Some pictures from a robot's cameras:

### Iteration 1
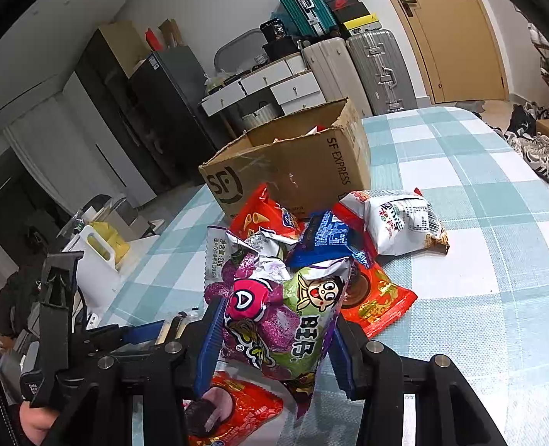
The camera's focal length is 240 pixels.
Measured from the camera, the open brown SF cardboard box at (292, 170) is 0.24 m away.
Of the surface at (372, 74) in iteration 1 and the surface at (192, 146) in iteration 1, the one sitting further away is the surface at (192, 146) in iteration 1.

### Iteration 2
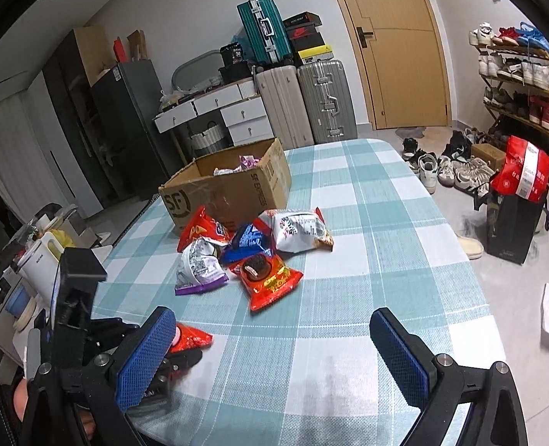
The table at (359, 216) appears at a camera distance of 0.33 m.

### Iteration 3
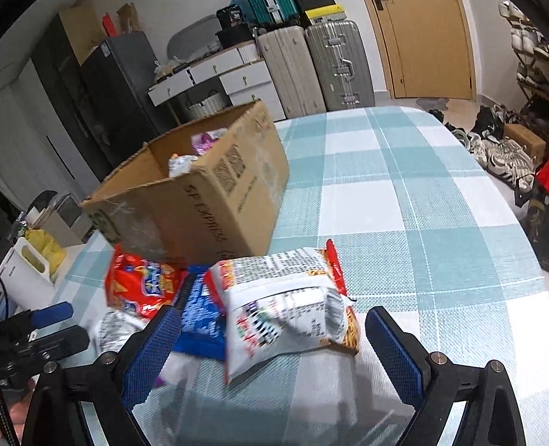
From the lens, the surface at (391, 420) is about 0.08 m away.
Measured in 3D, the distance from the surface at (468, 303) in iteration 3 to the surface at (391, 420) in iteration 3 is 0.09 m.

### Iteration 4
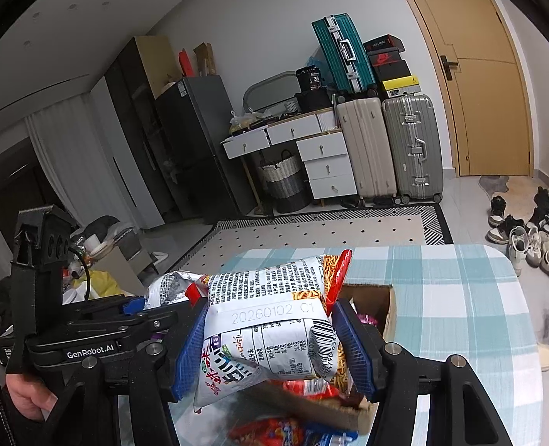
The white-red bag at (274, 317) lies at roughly 0.09 m from the camera.

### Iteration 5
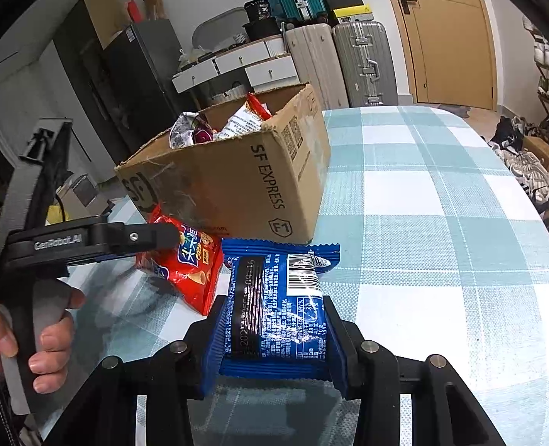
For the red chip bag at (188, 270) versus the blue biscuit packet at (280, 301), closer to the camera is the blue biscuit packet.
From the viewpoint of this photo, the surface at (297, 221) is 0.18 m away.

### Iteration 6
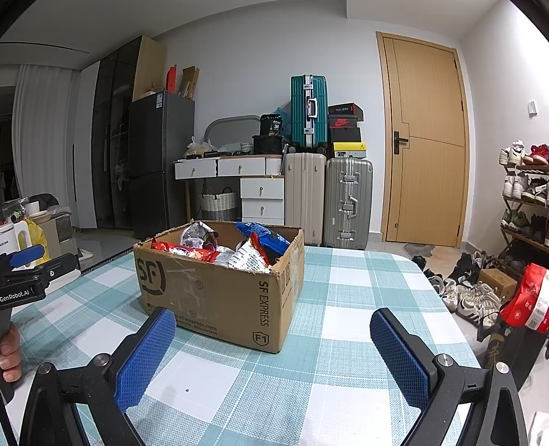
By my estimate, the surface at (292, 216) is 1.79 m from the camera.
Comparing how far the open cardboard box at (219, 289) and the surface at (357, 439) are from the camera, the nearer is the surface at (357, 439).
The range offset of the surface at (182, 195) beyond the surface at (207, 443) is 2.00 m.
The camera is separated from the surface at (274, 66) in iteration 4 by 1.75 m.
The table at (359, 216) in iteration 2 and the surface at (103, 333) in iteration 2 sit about 0.35 m from each other.
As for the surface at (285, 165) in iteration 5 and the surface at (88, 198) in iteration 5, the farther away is the surface at (88, 198) in iteration 5.
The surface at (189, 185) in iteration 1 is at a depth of 2.50 m.
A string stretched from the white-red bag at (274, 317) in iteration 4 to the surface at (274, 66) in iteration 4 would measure 2.19 m.
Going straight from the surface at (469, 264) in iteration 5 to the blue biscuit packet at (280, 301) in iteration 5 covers 0.14 m.
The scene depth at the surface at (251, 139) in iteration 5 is 0.14 m.
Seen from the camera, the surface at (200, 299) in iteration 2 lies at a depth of 0.28 m.
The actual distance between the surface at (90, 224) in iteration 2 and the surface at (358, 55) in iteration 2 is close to 3.64 m.
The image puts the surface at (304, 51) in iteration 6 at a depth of 1.87 m.
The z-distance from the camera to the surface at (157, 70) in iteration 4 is 1.81 m.
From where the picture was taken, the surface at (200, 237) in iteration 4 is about 2.18 m away.
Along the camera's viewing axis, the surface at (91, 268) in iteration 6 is 1.40 m out.
